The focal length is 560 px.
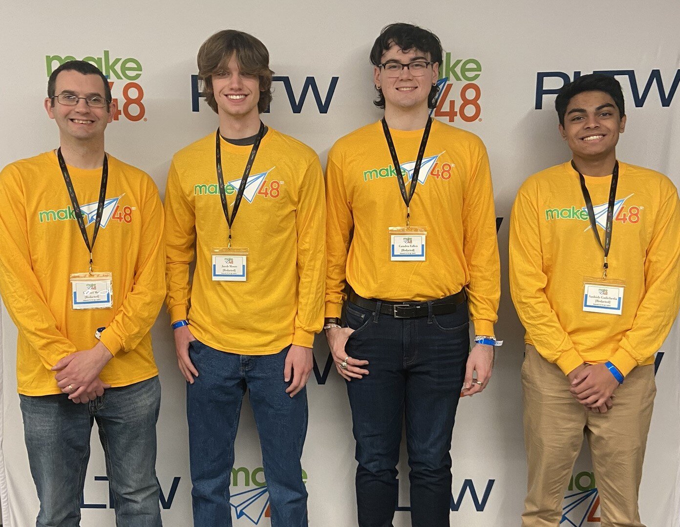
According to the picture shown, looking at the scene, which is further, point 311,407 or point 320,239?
point 311,407

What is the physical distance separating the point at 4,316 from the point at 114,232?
38.9 inches

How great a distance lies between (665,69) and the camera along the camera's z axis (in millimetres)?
2447

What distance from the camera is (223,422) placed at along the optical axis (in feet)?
7.06

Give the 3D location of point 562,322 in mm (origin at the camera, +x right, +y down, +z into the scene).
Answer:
(844, 222, 2143)

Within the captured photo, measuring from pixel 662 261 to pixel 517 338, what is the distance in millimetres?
723

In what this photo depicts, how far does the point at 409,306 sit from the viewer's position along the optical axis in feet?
6.86

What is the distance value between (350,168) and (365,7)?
788 mm

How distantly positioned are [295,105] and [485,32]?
881 mm

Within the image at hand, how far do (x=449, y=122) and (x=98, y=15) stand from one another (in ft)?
5.25

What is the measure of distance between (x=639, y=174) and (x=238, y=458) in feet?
6.89

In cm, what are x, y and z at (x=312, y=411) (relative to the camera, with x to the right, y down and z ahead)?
(-13, 69, 264)

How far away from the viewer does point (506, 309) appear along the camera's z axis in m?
2.58

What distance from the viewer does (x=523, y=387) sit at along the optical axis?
2.29 m

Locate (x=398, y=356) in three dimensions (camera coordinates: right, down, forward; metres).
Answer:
(0.22, 0.35, 2.10)

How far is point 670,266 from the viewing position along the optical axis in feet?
6.79

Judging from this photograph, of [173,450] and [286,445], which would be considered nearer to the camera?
[286,445]

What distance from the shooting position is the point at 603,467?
2145 millimetres

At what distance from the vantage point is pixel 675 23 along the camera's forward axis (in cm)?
244

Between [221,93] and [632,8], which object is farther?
[632,8]

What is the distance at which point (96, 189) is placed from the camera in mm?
2033
